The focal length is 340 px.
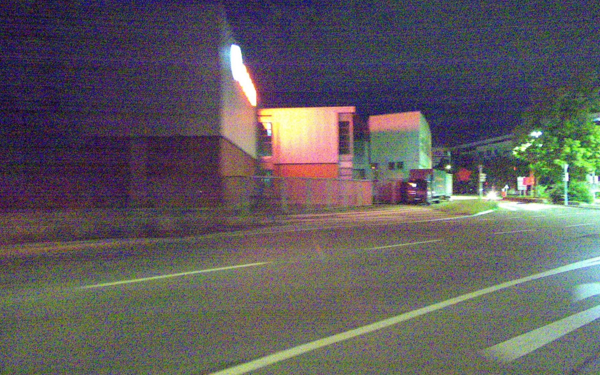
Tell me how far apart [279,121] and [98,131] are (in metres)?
18.0

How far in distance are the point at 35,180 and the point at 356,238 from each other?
1958 centimetres

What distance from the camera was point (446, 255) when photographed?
728 centimetres

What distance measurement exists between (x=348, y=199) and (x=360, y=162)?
68.1 feet

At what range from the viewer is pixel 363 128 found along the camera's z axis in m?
48.3

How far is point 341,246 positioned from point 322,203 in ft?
64.3

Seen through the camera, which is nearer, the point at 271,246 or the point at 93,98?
the point at 271,246

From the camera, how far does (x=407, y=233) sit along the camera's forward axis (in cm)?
1036

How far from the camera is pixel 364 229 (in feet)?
36.1

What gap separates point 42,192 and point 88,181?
2.74 metres

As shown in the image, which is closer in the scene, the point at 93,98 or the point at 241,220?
the point at 241,220

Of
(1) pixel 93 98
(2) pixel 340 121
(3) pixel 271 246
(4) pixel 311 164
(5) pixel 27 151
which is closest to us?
(3) pixel 271 246

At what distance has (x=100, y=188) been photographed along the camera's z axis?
1927 centimetres

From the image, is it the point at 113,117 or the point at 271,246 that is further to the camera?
the point at 113,117

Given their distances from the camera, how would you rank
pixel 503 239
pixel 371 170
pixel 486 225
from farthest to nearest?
pixel 371 170 → pixel 486 225 → pixel 503 239

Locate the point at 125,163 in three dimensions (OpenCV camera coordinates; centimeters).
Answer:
(-1000, -131, 1921)

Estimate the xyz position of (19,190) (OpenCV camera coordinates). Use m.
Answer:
(-16.10, 0.14, 19.23)

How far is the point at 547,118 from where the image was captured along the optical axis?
39.3 m

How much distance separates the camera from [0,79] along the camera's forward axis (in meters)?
13.9

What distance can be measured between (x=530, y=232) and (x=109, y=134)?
20688 mm

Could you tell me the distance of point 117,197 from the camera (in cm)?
1553

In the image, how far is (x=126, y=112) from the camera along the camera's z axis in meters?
19.2

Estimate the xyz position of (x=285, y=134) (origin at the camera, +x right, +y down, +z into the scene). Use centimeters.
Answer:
(-148, -510, 3411)
